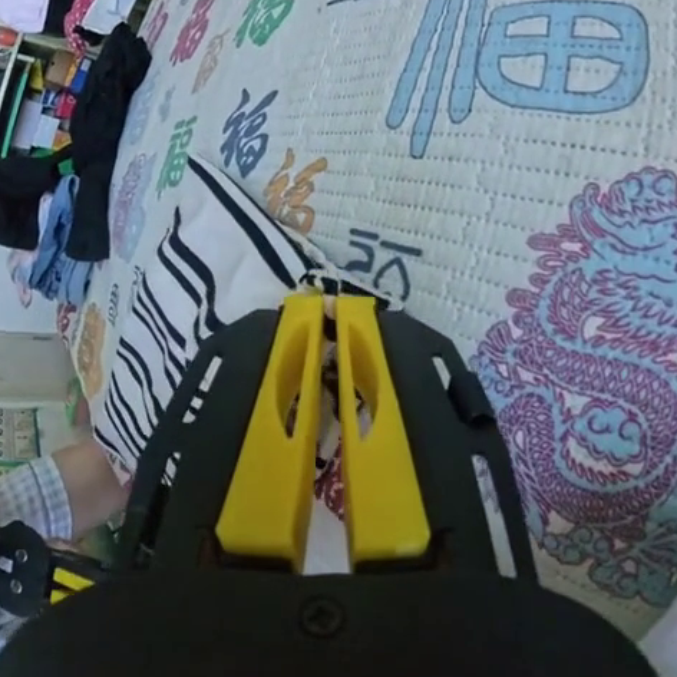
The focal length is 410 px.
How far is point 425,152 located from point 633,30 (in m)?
0.12

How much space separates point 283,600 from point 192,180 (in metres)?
0.39

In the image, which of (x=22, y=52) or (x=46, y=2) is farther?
(x=22, y=52)

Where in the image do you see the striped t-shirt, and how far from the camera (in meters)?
(191, 297), 0.331 meters

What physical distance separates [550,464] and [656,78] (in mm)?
171

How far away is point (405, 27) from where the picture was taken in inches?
8.08

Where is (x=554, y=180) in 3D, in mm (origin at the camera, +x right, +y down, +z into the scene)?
(94, -67, 153)

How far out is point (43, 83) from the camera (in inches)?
63.47

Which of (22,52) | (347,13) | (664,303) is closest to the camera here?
(664,303)

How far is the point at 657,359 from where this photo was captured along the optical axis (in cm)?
12.6

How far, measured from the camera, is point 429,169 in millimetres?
196

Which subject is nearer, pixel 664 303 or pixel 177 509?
pixel 177 509

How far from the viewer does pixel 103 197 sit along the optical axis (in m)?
0.64

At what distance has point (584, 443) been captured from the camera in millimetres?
144

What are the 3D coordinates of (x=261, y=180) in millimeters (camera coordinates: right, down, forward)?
(-59, -122, 296)

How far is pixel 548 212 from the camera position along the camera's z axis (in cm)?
15.6

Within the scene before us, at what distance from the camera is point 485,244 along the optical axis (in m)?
0.18

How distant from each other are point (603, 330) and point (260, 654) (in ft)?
0.51
